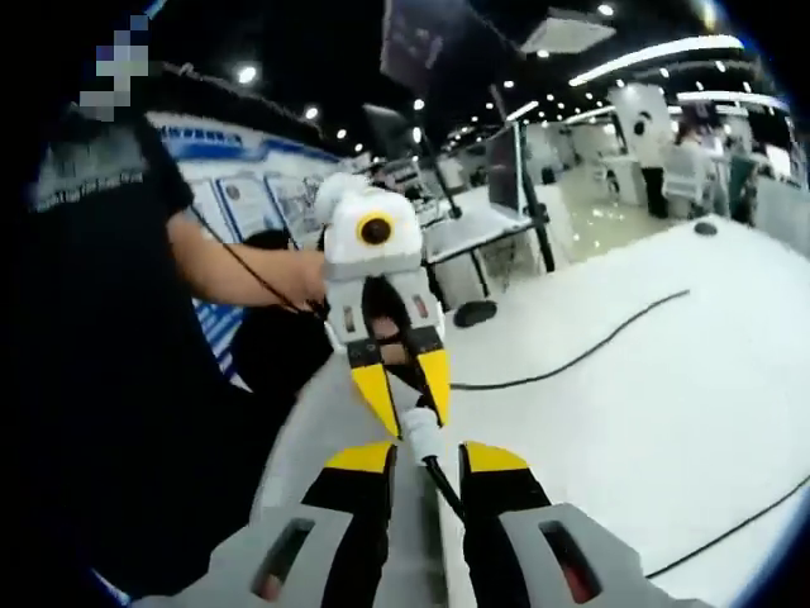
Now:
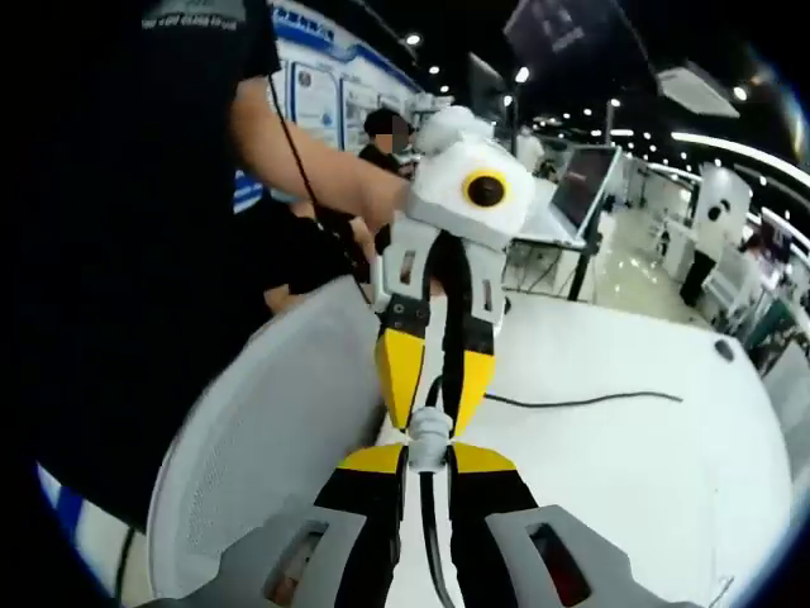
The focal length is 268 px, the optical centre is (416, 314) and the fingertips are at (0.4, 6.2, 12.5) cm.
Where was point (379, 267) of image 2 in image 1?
[329, 330]
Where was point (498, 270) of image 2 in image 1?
[422, 283]
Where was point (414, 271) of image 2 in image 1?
[355, 319]
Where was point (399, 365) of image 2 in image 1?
[370, 390]
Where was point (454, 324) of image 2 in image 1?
[406, 342]
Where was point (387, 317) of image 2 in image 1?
[352, 363]
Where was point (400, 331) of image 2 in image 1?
[360, 366]
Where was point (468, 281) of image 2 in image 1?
[403, 304]
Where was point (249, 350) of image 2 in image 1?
[283, 438]
